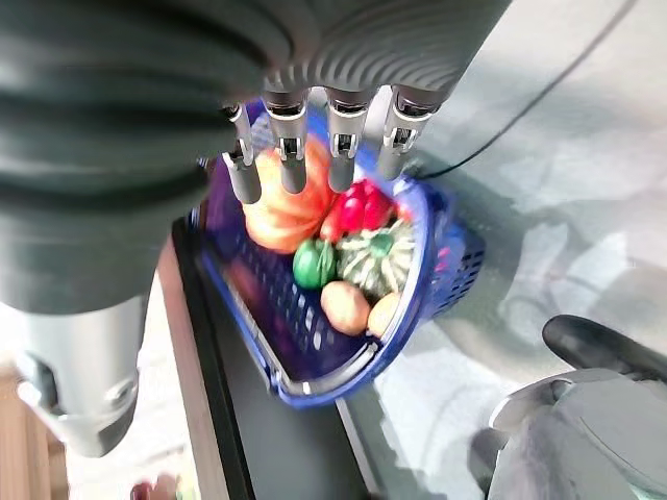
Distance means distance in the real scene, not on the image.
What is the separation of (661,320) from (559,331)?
0.124m

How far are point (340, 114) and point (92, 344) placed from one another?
0.376 ft

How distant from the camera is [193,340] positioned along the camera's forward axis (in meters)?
0.455

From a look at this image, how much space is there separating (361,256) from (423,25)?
0.452m

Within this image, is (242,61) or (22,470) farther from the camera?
(22,470)

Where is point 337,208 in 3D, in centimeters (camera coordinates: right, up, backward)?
(3.0, 8.4, -49.7)

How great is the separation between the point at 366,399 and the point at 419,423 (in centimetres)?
13.6

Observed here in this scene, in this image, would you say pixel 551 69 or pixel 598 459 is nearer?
pixel 598 459

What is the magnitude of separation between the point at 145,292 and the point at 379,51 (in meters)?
0.070

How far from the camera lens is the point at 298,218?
511 mm

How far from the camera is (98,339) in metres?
0.061

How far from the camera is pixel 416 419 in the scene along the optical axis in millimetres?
709

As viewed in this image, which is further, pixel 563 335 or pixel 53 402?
pixel 563 335

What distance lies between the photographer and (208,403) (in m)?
0.428

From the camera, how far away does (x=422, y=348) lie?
2.283 feet

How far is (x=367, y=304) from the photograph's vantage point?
50.6 cm

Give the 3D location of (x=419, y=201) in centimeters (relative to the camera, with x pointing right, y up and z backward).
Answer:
(8.6, 5.3, -27.8)

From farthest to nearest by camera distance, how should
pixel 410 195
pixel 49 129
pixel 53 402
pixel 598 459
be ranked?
1. pixel 410 195
2. pixel 598 459
3. pixel 53 402
4. pixel 49 129

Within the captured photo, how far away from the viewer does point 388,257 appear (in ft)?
1.585

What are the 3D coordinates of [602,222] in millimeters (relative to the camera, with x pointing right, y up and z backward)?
(431, 63, -497)

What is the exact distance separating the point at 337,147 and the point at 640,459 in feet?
0.929

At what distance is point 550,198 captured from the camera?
0.538 meters

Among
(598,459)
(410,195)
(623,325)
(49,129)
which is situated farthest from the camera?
(623,325)
